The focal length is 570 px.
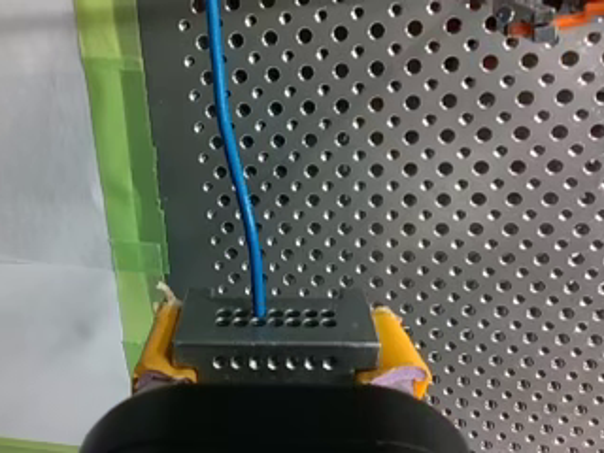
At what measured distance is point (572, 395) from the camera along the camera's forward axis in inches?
15.87

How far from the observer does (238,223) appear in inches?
15.01

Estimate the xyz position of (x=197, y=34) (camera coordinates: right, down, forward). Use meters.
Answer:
(-0.061, -0.112, 0.332)

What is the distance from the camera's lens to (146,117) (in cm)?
35.9

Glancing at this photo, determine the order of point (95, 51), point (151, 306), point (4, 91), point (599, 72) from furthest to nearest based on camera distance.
point (151, 306), point (4, 91), point (95, 51), point (599, 72)

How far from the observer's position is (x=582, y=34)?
1.005 ft

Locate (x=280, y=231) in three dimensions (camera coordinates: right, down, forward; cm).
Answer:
(-1.5, 0.3, 38.1)

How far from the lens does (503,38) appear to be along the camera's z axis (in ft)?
1.023

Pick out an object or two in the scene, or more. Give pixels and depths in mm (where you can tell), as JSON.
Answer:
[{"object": "table", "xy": [453, 234], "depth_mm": 364}, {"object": "black connector", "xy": [276, 331]}, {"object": "blue cable", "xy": [238, 180]}]

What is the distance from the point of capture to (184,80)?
1.132 ft

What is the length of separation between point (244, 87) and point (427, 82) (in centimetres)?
10.6

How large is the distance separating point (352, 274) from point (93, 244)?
7.46 inches

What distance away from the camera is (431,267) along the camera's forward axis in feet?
1.233

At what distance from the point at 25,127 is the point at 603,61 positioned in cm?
35.2

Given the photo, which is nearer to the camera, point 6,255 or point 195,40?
point 195,40

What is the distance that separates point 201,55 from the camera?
0.337 metres

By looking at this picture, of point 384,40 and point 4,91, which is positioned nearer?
point 384,40

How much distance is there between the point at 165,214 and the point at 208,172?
0.047 metres
